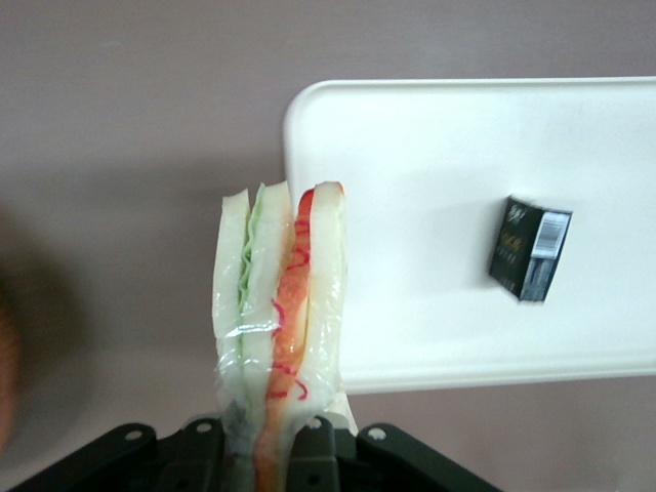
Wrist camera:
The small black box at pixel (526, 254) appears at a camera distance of 29.0 centimetres.
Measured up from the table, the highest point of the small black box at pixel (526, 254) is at 6.0 centimetres.
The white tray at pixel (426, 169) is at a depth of 31.8 centimetres.
